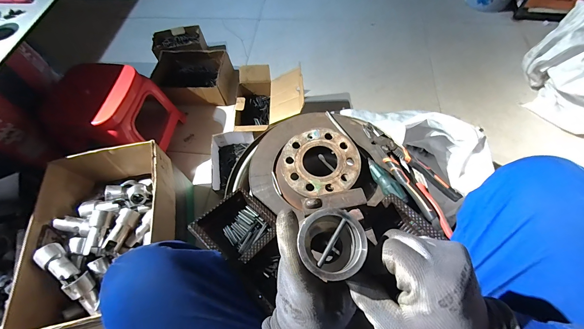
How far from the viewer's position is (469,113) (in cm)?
99.2

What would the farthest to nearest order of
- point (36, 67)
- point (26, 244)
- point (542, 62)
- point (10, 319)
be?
point (542, 62), point (36, 67), point (26, 244), point (10, 319)

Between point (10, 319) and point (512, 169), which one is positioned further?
point (10, 319)

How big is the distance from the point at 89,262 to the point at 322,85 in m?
0.932

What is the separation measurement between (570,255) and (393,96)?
81.9 cm

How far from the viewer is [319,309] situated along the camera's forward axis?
22.8 centimetres

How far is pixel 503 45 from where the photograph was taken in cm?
115.7

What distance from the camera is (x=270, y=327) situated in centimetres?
27.1

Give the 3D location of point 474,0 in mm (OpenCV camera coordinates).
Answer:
(835, -749, 1214)

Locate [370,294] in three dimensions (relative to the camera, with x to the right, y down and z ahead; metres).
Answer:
(0.060, 0.100, 0.203)

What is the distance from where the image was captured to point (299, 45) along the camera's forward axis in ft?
3.723

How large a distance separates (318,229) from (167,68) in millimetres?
1068

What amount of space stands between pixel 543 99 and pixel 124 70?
1.396 meters

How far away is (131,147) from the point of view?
654mm

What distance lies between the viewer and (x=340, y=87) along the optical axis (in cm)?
107.6

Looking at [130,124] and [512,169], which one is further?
[130,124]

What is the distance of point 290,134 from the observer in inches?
21.95

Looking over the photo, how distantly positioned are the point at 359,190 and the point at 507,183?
0.196 metres

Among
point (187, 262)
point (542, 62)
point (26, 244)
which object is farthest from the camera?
point (542, 62)

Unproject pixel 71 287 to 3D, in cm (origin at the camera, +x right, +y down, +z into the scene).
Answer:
(-44.2, 24.5, 53.1)

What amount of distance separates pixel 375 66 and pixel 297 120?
0.721 metres

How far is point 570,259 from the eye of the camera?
31.3cm

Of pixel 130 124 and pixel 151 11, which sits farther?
pixel 151 11
